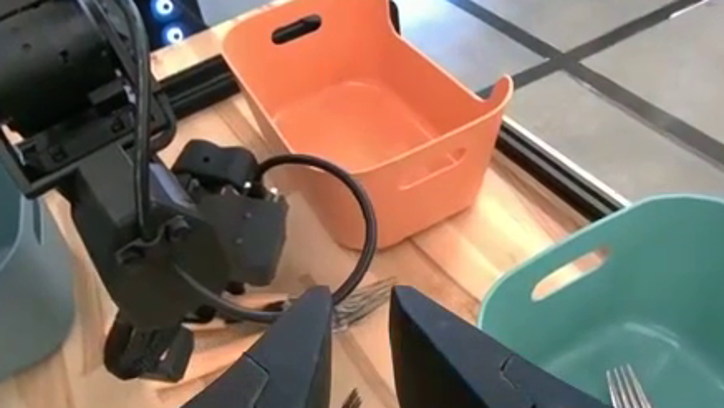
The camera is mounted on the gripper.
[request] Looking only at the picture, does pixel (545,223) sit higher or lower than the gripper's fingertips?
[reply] higher
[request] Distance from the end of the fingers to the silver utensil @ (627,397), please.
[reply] approximately 33.0cm
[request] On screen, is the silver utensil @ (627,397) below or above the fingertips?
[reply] below
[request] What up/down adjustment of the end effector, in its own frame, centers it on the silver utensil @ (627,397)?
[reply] down by 17.9cm
